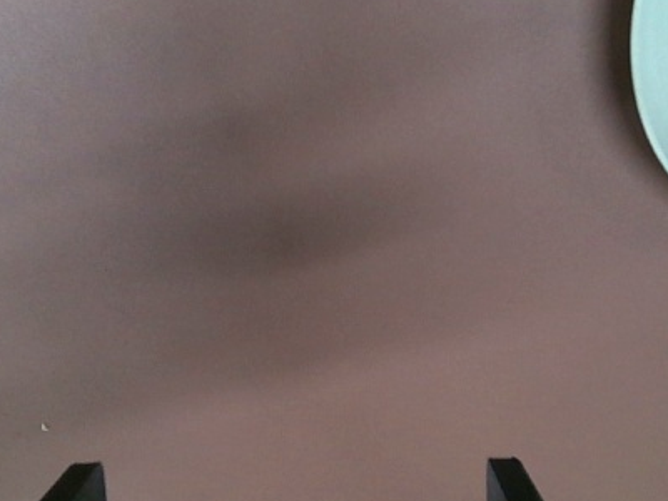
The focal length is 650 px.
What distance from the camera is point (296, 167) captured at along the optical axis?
32.7 centimetres

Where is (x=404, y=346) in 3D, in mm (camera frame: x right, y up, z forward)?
(41, -56, 378)

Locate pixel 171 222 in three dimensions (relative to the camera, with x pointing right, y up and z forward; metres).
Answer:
(-0.088, 0.015, 0.350)

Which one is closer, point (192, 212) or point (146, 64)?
point (146, 64)

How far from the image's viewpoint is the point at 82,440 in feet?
1.459

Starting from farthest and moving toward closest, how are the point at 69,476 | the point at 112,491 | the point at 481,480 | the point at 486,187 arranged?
the point at 112,491
the point at 481,480
the point at 486,187
the point at 69,476

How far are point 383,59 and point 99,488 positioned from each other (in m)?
0.219

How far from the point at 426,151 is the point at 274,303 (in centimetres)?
12.5

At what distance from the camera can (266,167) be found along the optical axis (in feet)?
1.078

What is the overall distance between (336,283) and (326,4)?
14.8 cm

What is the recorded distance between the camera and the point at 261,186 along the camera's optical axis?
13.17 inches

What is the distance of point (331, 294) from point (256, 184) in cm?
7.7

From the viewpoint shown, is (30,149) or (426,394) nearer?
(30,149)

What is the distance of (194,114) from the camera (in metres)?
0.317

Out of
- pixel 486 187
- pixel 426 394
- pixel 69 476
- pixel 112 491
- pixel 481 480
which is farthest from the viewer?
pixel 112 491

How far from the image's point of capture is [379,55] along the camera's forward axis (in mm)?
294

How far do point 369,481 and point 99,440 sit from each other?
0.186 meters

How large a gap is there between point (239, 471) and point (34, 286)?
0.602 ft

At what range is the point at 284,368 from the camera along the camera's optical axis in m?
0.395

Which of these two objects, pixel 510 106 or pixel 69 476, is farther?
pixel 510 106

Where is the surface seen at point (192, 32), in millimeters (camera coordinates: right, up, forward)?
(-65, 101, 297)

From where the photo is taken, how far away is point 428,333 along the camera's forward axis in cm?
37.1

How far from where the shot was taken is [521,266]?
34.4 cm
